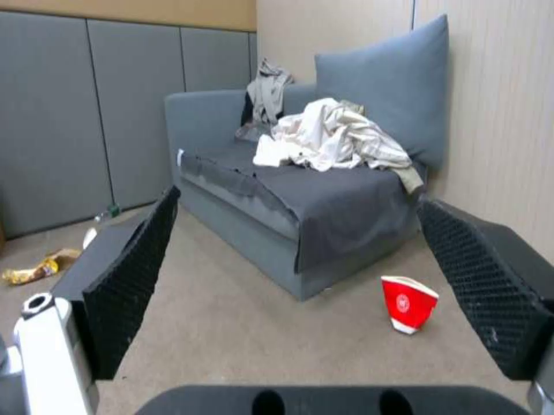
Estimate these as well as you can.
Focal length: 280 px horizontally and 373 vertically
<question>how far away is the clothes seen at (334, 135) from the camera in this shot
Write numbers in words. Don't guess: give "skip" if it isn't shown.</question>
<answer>One hundred sixteen centimetres</answer>
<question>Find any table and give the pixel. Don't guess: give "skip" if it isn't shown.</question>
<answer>skip</answer>
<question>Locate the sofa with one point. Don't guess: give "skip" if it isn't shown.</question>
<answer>(324, 214)</answer>
